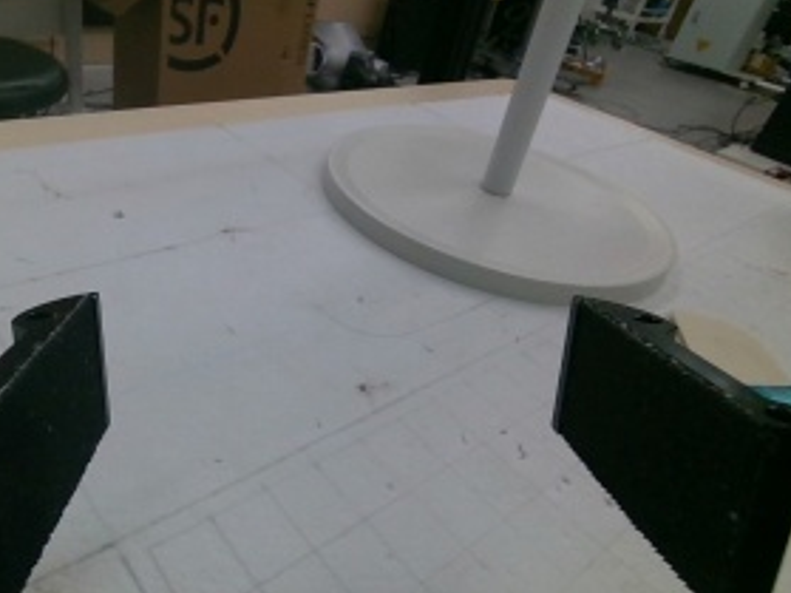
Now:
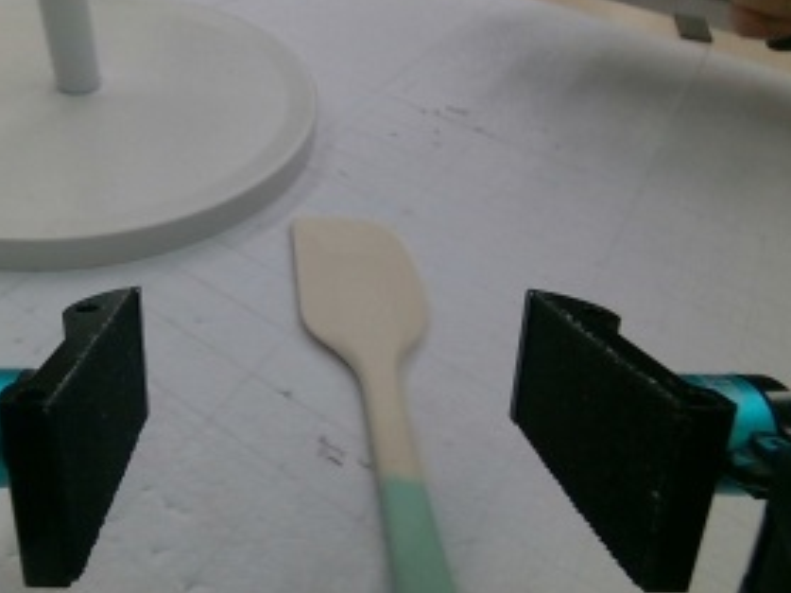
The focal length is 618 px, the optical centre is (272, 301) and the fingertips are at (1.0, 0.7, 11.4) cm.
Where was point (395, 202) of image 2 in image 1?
[743, 320]
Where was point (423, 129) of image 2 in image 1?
[751, 277]
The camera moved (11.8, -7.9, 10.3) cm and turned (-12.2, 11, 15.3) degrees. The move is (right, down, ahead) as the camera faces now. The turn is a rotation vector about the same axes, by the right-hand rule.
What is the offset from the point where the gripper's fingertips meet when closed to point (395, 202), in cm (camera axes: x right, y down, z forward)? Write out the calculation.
Match in image 1: (743, 320)
Lens distortion: small
Corrected for the turn = (743, 320) rotated by (12.2, -11, -15.3) degrees = (564, 93)
Disparity in x = 564 - 395 = 169 px
Pixels from centre = 564 - 272 = 292 px
Depth = (focal length × move right - pixels from centre × move ahead) / disparity = (618 × 11.8 - 292 × 10.3) / 169 = (7292.4 - 3007.6) / 169 = 4284.8 / 169 = 25.4 cm
Right of the camera = (x - centre x) × depth / focal length = (395 - 272) × 25.4 / 618 = 5.1 cm
Down from the camera = (y - centre y) × depth / focal length = (202 - 301) × 25.4 / 618 = -4.1 cm
Offset = (right, down, depth) - fingertips = (5.1, -4.1, 25.4) - (1.0, 0.7, 11.4) = (4.1, -4.8, 14.0) cm
If I closed now, would that point be between the fingertips? no
